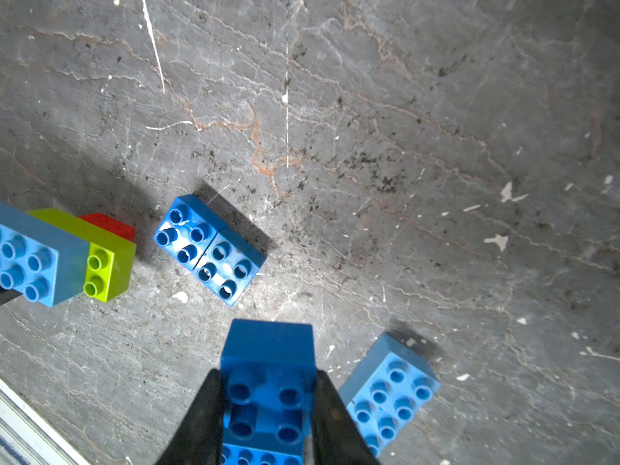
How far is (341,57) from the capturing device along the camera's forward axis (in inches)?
5.64

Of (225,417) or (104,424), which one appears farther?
(104,424)

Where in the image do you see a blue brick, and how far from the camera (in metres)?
(268,346), 0.089 metres

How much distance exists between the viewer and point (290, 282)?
17.0 cm

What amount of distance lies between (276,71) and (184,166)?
78mm

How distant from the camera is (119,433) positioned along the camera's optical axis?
8.09 inches

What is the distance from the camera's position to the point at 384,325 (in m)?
0.173

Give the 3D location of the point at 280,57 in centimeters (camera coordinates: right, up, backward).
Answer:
(-1.7, 9.1, -14.4)

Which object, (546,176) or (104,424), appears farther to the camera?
(104,424)

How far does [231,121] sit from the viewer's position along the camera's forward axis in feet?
0.498

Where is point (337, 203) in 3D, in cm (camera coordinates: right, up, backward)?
(1.5, 1.6, -15.9)

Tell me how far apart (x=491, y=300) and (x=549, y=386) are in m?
0.060

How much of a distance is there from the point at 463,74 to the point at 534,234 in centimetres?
8.7

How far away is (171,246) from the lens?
0.148m

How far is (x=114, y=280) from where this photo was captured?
0.146 meters

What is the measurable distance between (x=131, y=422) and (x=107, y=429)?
1.14 inches

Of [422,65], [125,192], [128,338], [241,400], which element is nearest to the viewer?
[241,400]

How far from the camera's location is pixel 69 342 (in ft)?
0.625
